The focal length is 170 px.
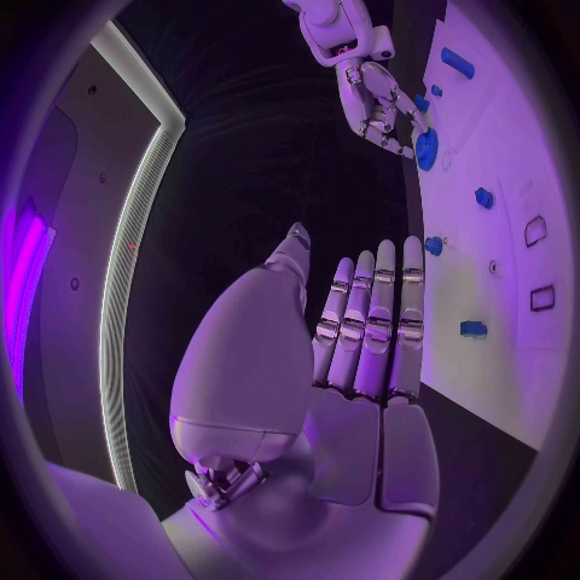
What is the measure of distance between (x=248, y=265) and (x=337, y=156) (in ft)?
1.893

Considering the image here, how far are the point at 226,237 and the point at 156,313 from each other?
65.4cm

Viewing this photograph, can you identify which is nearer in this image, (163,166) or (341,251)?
(341,251)

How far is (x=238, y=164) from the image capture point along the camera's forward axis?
2.569 ft

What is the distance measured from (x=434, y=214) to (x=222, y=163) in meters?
1.023

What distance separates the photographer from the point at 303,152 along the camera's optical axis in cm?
69.7

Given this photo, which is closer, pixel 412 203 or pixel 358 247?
pixel 412 203

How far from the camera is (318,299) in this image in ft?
2.032

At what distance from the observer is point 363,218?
610mm

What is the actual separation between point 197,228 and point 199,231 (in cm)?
2.8

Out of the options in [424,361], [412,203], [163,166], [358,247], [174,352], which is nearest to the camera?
[424,361]

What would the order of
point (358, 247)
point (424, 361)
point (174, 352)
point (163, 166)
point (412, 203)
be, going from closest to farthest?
point (424, 361) < point (412, 203) < point (358, 247) < point (174, 352) < point (163, 166)

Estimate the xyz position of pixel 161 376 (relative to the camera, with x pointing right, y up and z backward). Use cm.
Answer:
(-84.7, -44.2, -80.2)

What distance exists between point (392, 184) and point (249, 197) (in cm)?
66.1

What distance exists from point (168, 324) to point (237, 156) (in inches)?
34.71

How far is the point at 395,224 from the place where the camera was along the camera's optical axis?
1.875 ft

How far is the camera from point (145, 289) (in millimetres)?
899

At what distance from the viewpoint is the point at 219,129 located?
0.876 m

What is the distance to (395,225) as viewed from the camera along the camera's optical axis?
1.874 ft

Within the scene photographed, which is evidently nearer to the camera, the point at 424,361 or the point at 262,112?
the point at 424,361

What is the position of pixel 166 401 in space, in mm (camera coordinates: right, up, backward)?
(-820, -575, -782)

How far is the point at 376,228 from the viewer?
23.39 inches

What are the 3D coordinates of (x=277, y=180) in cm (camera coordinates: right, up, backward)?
(-7.6, 41.4, -71.3)
